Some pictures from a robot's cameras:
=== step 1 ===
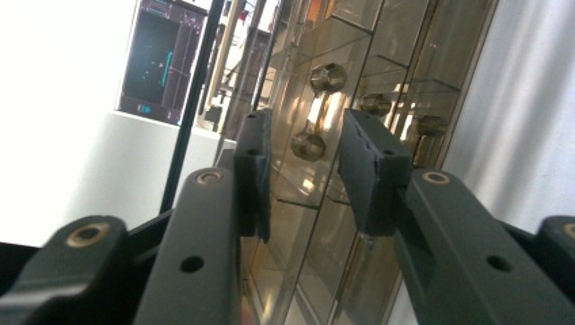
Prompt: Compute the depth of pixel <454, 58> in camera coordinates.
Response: ~0.145 m.

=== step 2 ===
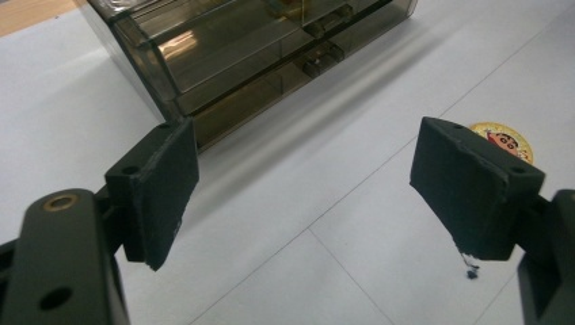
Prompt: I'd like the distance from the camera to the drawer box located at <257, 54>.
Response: ~0.171 m.

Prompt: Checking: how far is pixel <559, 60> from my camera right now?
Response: ~0.239 m.

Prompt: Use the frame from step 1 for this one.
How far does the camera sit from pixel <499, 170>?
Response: ~0.127 m.

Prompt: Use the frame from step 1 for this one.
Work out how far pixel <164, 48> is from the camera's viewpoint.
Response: ~1.189 m.

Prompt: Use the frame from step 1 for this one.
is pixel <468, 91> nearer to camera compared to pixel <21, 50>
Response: Yep.

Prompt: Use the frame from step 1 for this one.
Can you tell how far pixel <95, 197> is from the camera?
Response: ~1.228 m.

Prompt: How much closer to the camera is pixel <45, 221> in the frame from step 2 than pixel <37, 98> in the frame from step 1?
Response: 1.031 m.

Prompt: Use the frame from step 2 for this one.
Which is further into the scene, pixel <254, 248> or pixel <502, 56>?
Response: Pixel <502, 56>.

